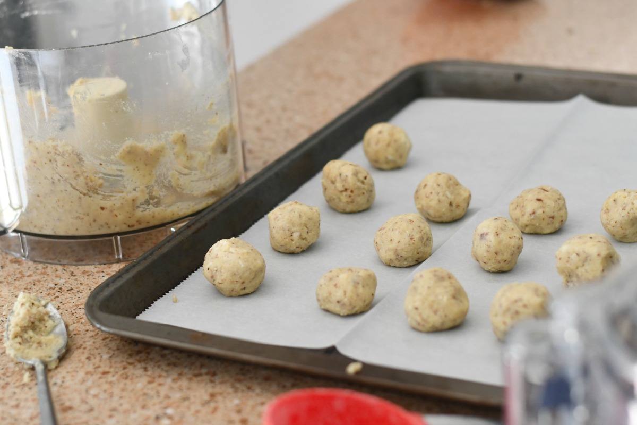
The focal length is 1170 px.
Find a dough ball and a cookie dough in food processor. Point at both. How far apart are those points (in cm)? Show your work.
Dough ball: at (436, 301), depth ≈ 68.3 cm
Cookie dough in food processor: at (122, 169), depth ≈ 78.3 cm
Difference across the image ≈ 21.6 cm
Depth difference = 78.3 − 68.3 = 10.0 cm
Distance = √(difference across the image² + depth difference²) = √(21.6² + 10.0²) = 23.8 cm
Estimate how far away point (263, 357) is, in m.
0.653
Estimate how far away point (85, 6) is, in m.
0.899
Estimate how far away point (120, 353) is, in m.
0.703
